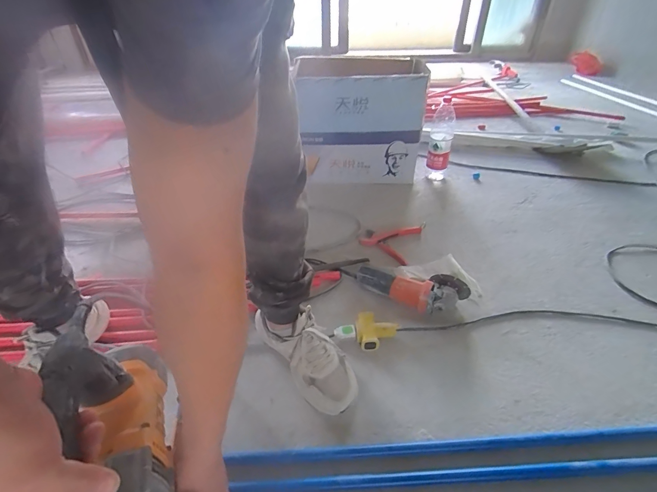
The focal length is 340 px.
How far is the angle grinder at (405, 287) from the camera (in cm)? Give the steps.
Edge pixels: (342, 272), (469, 286)
Actual size ≈ 32.8 cm
Apparent size = √((469 - 342)² + (286 - 272)²) = 128 px
Distance = focal length × actual size / apparent size = 340 × 32.8 / 128 = 87.1 cm
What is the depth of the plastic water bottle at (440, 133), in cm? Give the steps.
Edge pixels: (448, 95), (432, 181)
Actual size ≈ 34.6 cm
Apparent size = √((448 - 432)² + (181 - 95)²) = 87 px
Distance = focal length × actual size / apparent size = 340 × 34.6 / 87 = 135.2 cm
